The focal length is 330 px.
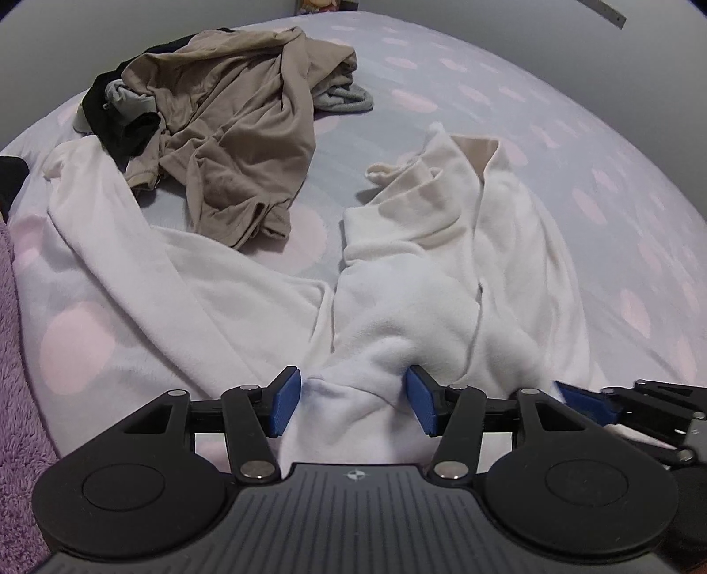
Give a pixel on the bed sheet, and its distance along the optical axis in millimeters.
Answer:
(597, 146), 595 millimeters

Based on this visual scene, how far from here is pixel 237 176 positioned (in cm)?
23.3

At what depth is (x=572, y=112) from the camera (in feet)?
2.340

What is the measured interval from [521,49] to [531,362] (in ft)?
5.746

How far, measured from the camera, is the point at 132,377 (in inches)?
6.50

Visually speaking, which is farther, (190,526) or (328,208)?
(328,208)

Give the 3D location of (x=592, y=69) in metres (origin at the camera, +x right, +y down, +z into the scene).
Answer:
(1.120, -1.067, 0.966)

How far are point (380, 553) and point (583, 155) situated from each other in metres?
0.738

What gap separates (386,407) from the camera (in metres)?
0.148

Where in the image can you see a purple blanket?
(18, 375)

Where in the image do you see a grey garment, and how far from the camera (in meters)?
[345, 100], 0.357 meters

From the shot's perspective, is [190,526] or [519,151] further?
[519,151]

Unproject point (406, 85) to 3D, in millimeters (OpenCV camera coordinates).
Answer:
(84, -342, 455)

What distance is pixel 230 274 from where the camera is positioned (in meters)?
0.199

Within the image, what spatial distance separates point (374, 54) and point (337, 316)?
0.601 meters

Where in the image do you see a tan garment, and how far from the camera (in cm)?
(230, 133), 24.9 cm

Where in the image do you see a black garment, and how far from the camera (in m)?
(115, 119), 0.262 m

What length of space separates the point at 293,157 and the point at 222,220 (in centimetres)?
8.1

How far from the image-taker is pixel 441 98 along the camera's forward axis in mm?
452

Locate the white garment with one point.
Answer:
(398, 305)

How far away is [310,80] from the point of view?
28.4 cm

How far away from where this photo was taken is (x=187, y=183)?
230 millimetres

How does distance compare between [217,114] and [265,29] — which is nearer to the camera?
[217,114]
